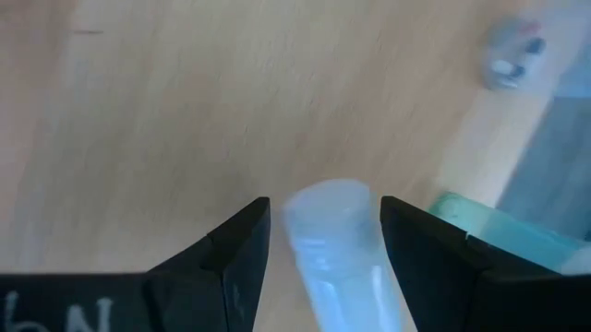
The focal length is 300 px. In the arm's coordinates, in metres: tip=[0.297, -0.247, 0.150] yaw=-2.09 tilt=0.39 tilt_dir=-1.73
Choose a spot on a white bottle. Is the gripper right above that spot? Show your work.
White bottle: at (333, 227)
Going straight down, the gripper lands at: (309, 205)
Gap right in the image ≈ 0.010 m
Gap up in the image ≈ -0.010 m
Image right, in the arm's axes = (cos(yaw), sin(yaw)) = (cos(-2.09), sin(-2.09)) = (-0.496, -0.868)
Image up, in the arm's axes = (-sin(yaw), cos(yaw)) = (0.868, -0.496)
Move = gap right × image right + gap up × image up = 0.010 × (-0.496, -0.868) + (-0.010) × (0.868, -0.496) = (-0.014, -0.004) m
Goal = tip + move = (0.297, -0.247) + (-0.014, -0.004) = (0.283, -0.251) m
Distance to move = √((-0.014)² + (-0.004)²) = 0.015 m
Lined up (within 0.02 m)? 0.015 < 0.02, so yes
